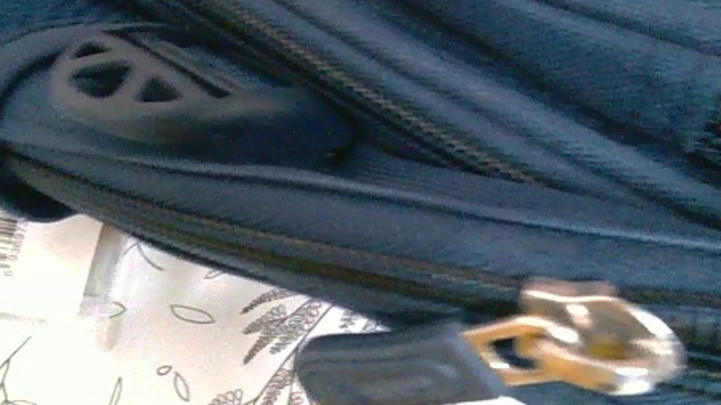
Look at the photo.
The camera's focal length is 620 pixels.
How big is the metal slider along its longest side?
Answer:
about 2 centimeters
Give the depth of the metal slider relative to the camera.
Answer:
about 6 centimeters
